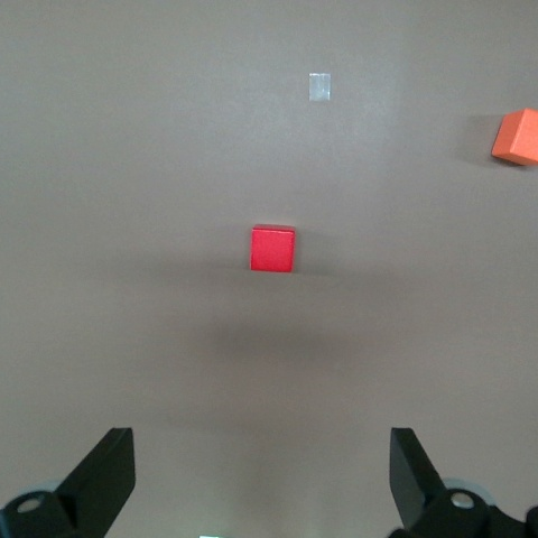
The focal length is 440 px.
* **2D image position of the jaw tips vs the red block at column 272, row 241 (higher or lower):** Lower.
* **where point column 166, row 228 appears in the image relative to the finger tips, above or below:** Above.
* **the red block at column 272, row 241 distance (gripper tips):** 34.6 cm.
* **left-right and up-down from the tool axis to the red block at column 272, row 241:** 1.0 cm to the left and 7.0 cm up.
